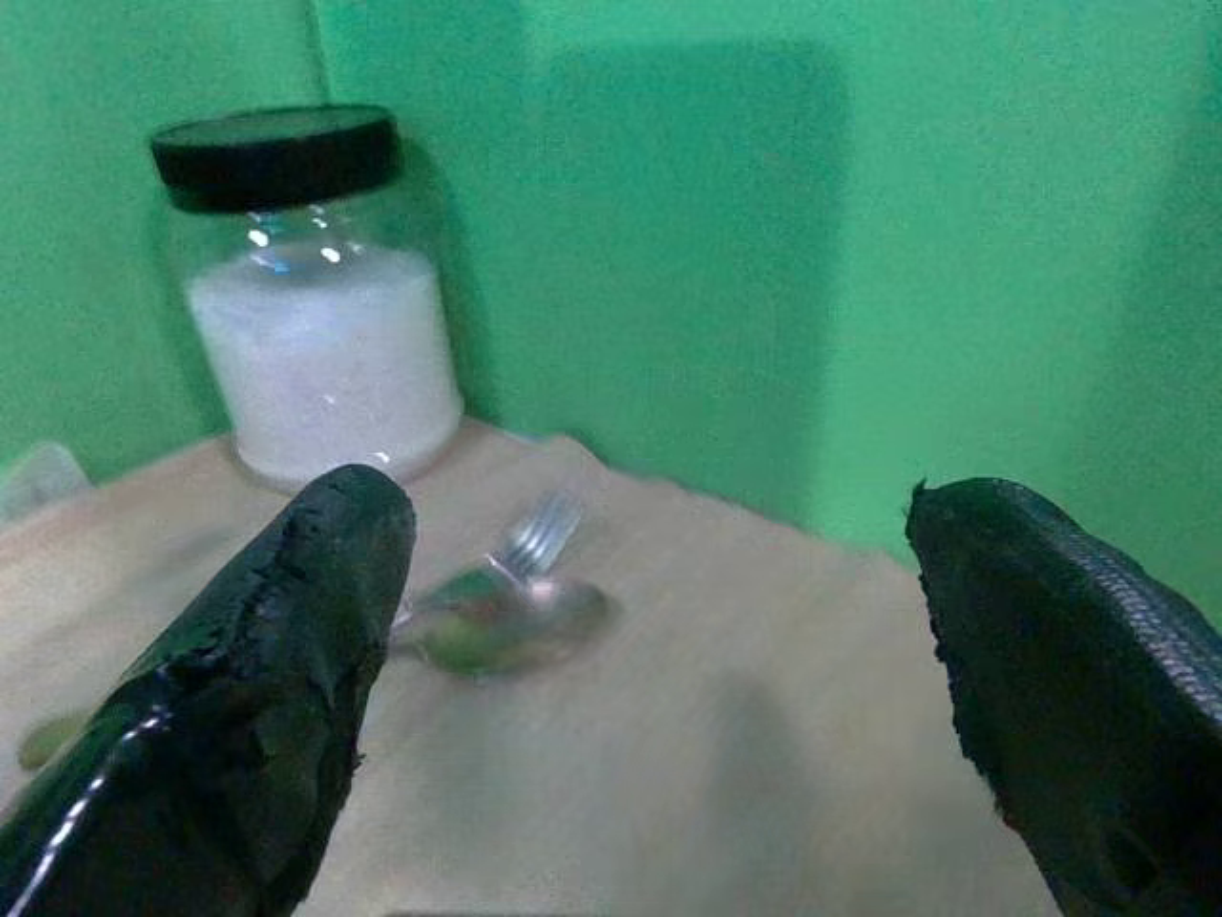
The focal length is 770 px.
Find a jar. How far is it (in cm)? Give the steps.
Position in the image: (298, 249)
Edges: (193, 318), (433, 275)
Size in pixels = √((433 - 193)² + (318 - 275)²) = 244 px
Real size ≈ 10.8 cm
Depth = focal length · real size / size in pixels = 770 · 10.8 / 244 = 34.1 cm
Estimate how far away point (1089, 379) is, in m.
0.228
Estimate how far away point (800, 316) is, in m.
0.279
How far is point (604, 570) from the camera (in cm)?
30.3
